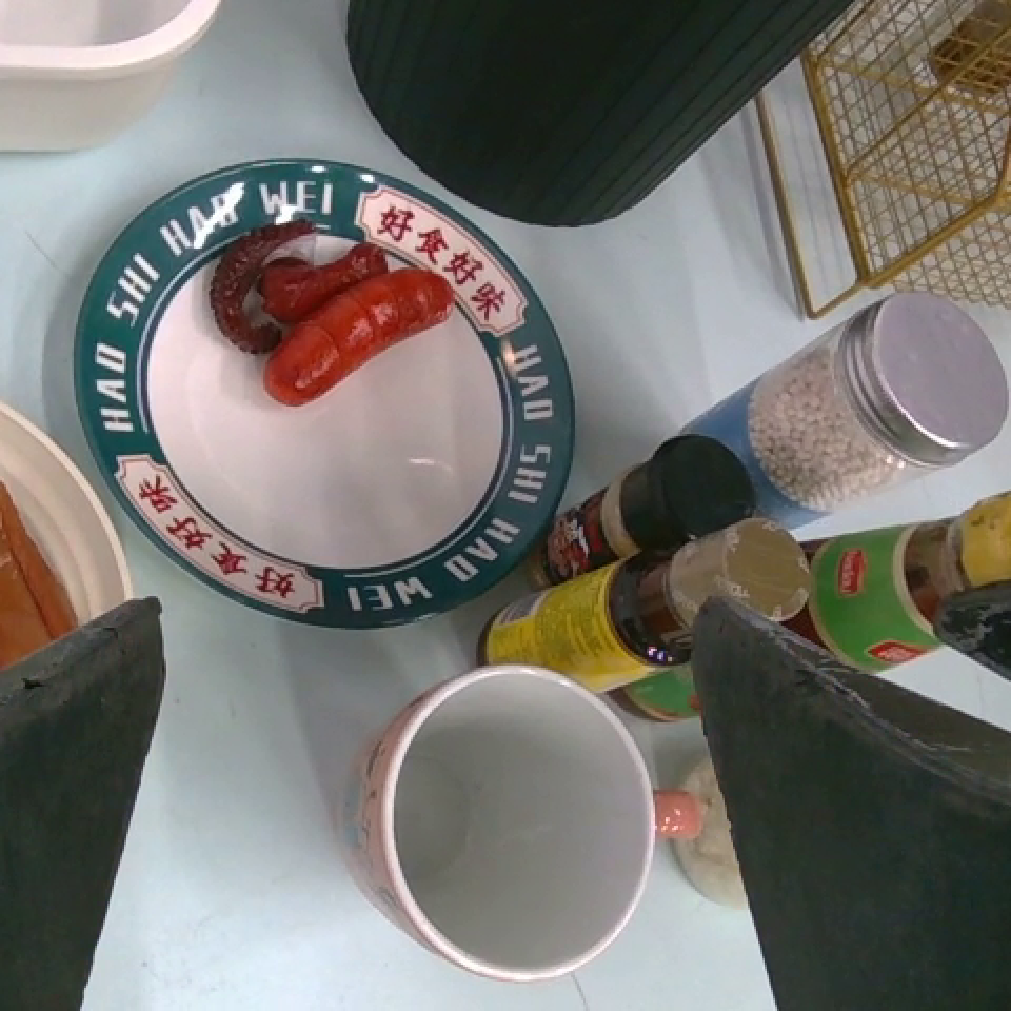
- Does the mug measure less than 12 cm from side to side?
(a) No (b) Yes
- b
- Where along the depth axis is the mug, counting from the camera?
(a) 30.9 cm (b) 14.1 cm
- a
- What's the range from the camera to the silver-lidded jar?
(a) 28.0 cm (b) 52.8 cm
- a
